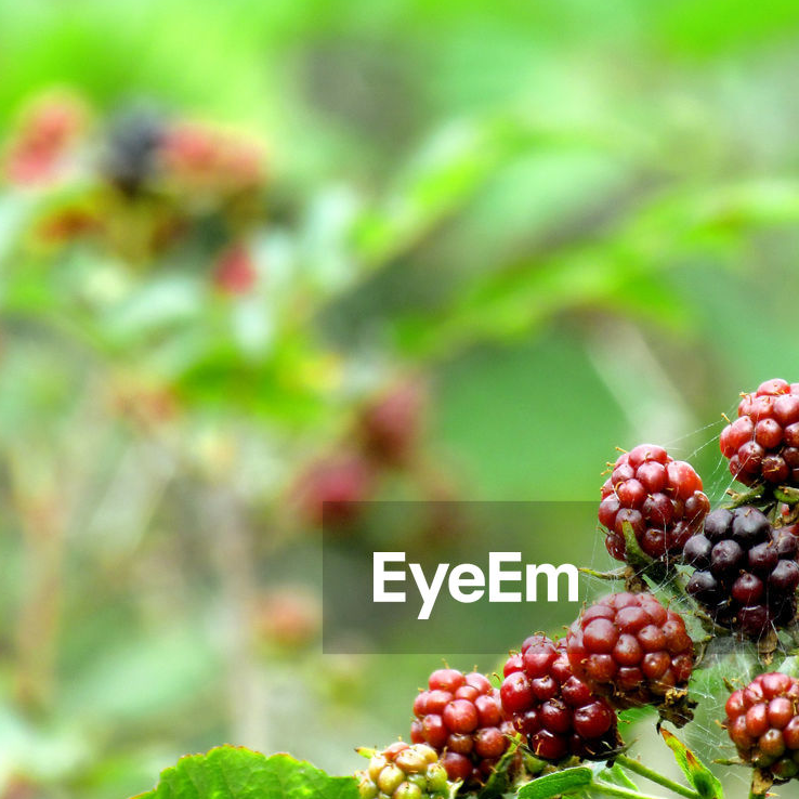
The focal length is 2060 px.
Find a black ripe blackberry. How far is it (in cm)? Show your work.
Pixel: (744, 571)
Opposite edges: (717, 509), (769, 629)
Size in pixels = √((769 - 717)² + (629 - 509)²) = 131 px
True size ≈ 1.6 cm
Distance = focal length · true size / size in pixels = 2060 · 1.6 / 131 = 25.2 cm
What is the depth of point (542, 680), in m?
0.255
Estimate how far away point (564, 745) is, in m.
0.255
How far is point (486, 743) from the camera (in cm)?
26.3
